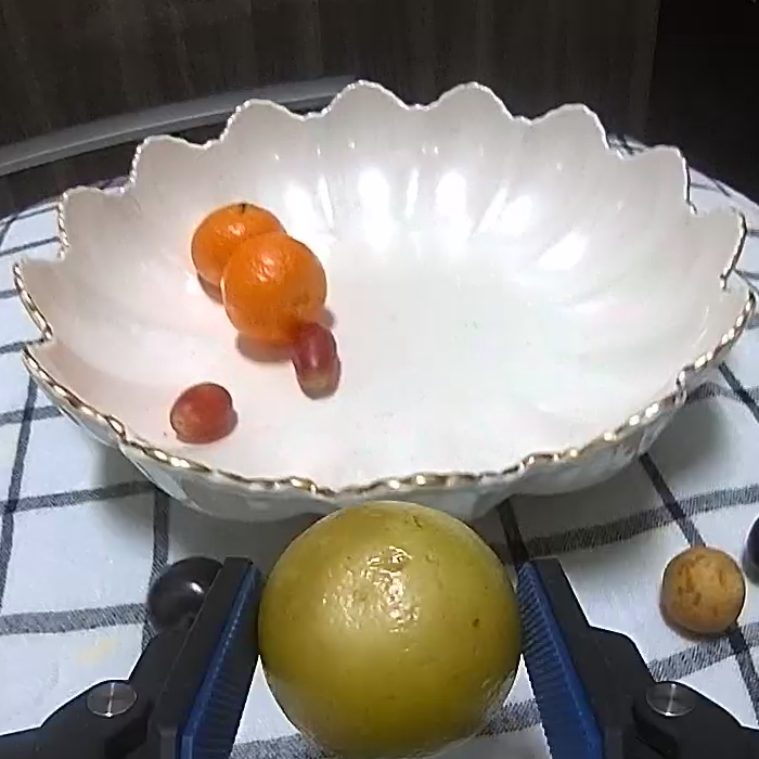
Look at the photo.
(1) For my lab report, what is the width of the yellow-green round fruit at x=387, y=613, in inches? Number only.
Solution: 1.6
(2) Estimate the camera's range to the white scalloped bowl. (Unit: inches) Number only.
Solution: 11.8
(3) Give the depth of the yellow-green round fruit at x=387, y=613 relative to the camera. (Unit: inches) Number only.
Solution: 3.8
